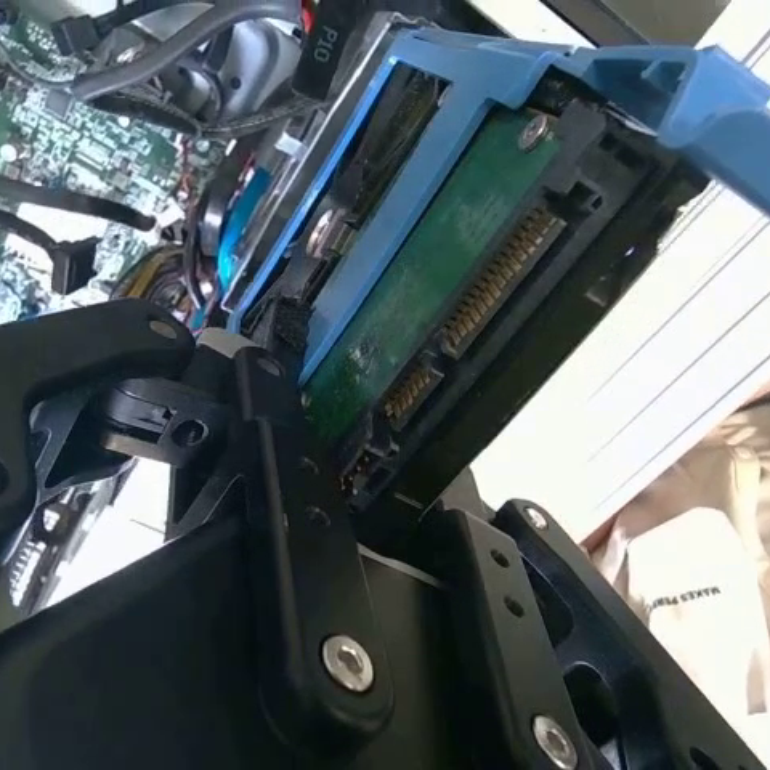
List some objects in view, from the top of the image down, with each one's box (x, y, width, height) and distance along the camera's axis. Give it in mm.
- black cable: [204, 27, 30, 47]; 311 mm
- black cable: [191, 67, 35, 49]; 311 mm
- black cable: [183, 201, 24, 107]; 282 mm

